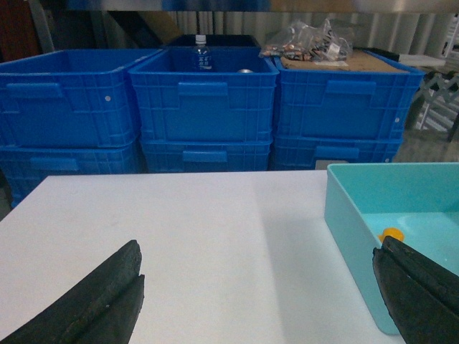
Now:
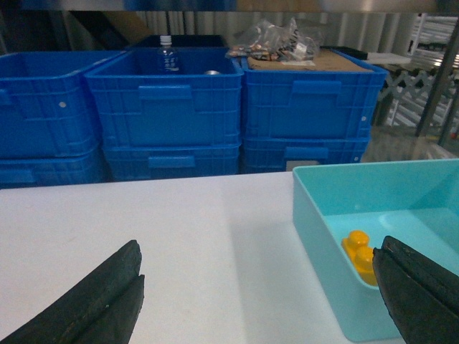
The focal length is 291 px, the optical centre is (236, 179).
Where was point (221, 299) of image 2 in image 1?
[256, 287]
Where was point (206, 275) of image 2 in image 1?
[241, 264]
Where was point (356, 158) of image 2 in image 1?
[387, 160]
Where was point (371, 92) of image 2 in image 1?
[407, 93]
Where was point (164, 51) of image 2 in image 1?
[199, 50]
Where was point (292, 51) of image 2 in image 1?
[325, 51]
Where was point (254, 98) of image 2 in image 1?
[288, 97]
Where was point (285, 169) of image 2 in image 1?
[314, 168]
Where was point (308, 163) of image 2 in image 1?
[337, 162]
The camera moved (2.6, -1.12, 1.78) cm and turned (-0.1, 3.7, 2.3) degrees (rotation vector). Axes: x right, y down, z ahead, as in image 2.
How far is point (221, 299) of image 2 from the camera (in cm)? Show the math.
In image 1: (256, 287)
Lens distortion: small
With the camera's turn undone = (256, 287) rotated by (0.1, -3.7, -2.3) degrees = (241, 286)
Shift in x = 241 − 221 = 20 px
Pixels from centre = 241 − 236 = 5 px
Depth = (focal length × move right − pixels from centre × move ahead) / shift = (291 × 2.6 − 5 × 1.78) / 20 = (756.6 − 8.9) / 20 = 747.7 / 20 = 37.4 cm
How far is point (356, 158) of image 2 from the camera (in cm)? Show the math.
In image 1: (387, 160)
Lens distortion: small
With the camera's turn undone = (387, 160) rotated by (0.1, -3.7, -2.3) degrees = (363, 155)
Shift in x = 363 − 356 = 7 px, too small to triangulate
Depth by eye ≈ 73.3 cm
